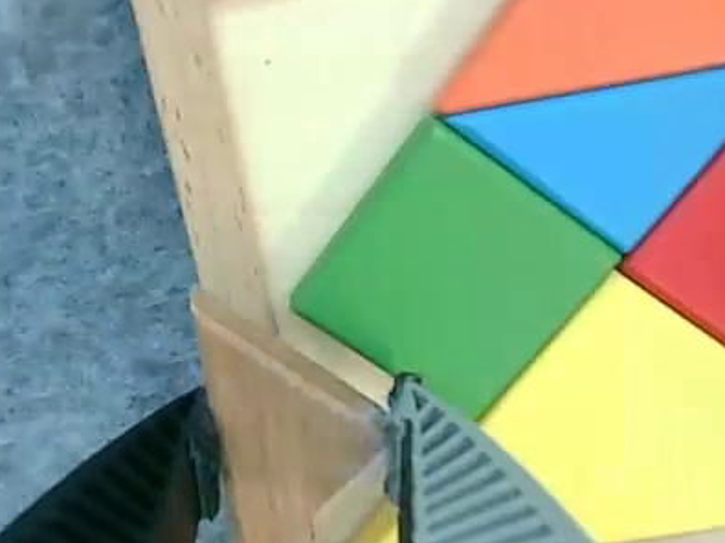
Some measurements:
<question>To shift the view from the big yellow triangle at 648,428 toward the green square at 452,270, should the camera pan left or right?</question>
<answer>left</answer>
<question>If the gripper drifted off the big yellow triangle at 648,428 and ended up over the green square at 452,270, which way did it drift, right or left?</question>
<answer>left</answer>
